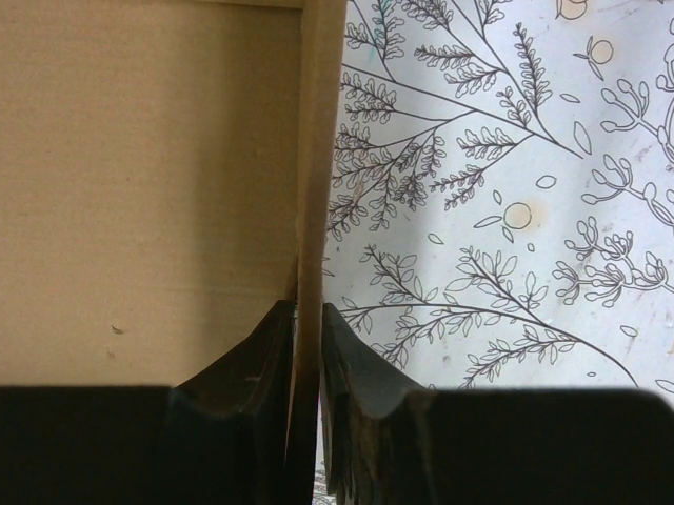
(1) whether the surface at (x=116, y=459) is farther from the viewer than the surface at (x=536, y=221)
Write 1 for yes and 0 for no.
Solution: 0
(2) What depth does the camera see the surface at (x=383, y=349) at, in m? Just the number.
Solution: 0.159
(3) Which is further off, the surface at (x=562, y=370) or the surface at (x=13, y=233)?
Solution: surface at (x=562, y=370)
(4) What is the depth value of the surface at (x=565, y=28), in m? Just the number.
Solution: 0.142
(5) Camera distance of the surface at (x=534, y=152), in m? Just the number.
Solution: 0.149
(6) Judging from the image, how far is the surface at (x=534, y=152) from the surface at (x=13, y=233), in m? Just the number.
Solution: 0.167
